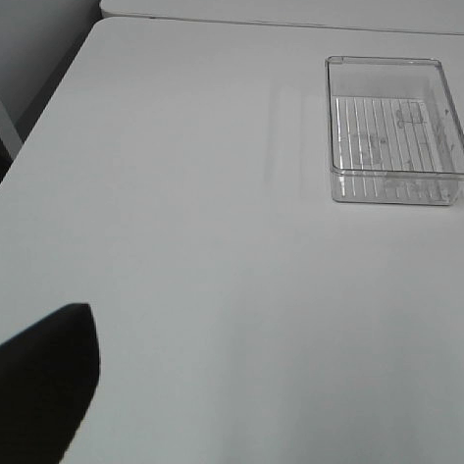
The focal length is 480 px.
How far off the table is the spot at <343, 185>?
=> Approx. 1.7 cm
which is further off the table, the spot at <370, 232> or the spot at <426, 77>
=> The spot at <426, 77>
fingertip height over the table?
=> Approx. 24.0 cm
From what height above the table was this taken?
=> Approx. 35.2 cm
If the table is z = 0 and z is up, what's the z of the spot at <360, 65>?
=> Approx. 3.5 cm
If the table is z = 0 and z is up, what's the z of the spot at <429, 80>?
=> Approx. 2.8 cm
